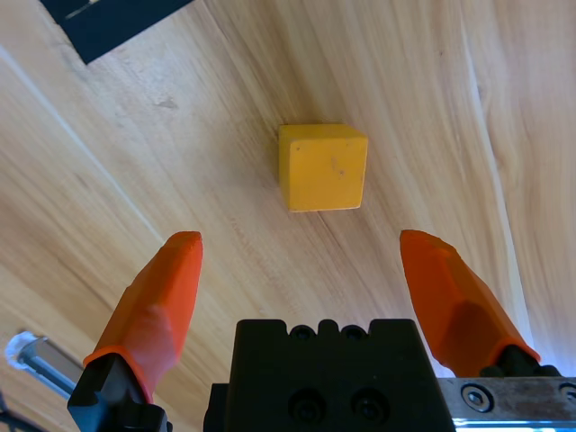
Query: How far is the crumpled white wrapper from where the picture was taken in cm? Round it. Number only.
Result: not in this picture
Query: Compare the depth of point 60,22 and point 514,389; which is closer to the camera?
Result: point 514,389
